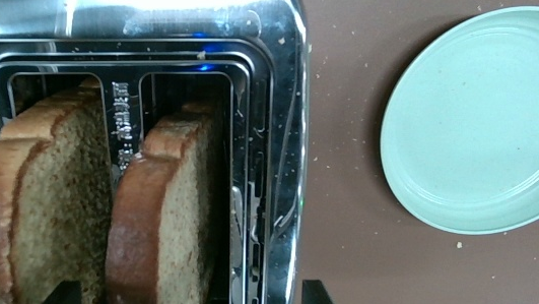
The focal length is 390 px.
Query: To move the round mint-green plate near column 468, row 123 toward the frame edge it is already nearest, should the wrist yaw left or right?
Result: left
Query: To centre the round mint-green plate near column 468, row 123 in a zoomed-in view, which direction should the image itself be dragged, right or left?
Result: left
